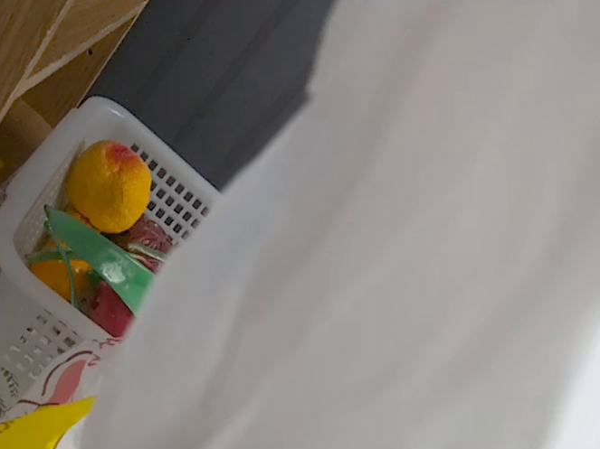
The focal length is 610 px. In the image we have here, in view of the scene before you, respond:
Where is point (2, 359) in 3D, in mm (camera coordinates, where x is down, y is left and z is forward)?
(84, 203, 379)

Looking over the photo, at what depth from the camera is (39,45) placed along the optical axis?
292 millimetres

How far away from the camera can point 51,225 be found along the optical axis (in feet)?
1.205

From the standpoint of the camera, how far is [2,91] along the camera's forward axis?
0.979ft

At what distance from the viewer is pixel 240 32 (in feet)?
2.130

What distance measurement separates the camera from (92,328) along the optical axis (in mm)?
336

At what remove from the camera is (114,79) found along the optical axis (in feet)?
2.188

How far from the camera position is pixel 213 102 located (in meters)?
0.677

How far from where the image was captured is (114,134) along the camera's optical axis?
52.6 cm

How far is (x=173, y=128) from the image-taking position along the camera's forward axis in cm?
68.7
